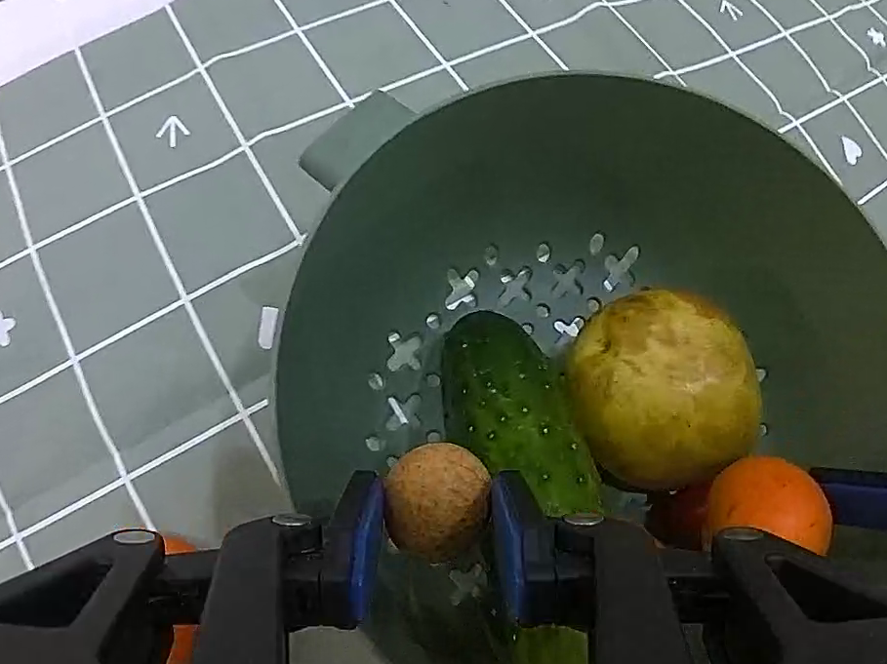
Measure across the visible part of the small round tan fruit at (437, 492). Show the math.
Physical span ≈ 2.6 cm
Endpoints: (437, 443), (437, 563)
Span in pixels = 563 - 443 = 120 px
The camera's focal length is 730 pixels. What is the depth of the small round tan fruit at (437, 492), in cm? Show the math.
Depth = focal length × physical span / span in pixels = 730 × 2.6 / 120 = 15.8 cm
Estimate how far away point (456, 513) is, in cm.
14.8
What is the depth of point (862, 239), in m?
0.208
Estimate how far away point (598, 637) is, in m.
0.074
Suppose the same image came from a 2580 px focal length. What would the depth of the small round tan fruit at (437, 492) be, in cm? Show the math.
Depth = focal length × physical span / span in pixels = 2580 × 2.6 / 120 = 55.9 cm
